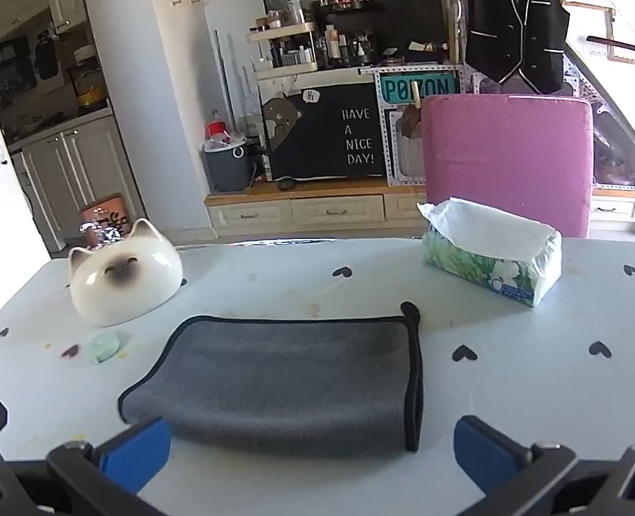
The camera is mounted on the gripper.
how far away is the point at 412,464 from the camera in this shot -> roughly 12.9 in
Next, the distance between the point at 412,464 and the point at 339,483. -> roughly 2.5 in
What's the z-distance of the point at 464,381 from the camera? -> roughly 15.7 in
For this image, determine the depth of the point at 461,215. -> roughly 20.6 in
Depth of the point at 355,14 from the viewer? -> roughly 75.6 in
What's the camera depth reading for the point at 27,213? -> roughly 49.8 in
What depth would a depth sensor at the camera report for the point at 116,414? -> roughly 16.8 in
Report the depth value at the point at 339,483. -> roughly 12.7 in
